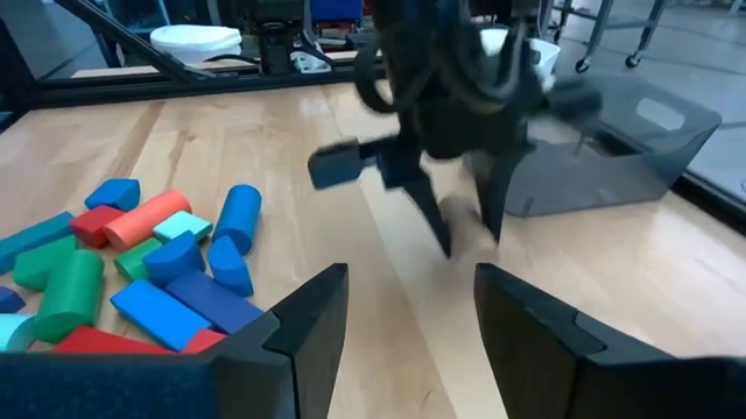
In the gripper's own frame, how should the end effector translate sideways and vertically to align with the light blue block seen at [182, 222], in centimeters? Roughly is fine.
left by 17, down by 6
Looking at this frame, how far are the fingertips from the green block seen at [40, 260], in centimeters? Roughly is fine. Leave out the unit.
30
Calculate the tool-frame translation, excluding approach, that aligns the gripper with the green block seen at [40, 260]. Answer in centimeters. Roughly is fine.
left by 25, down by 7
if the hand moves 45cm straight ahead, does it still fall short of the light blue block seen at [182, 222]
Nope.
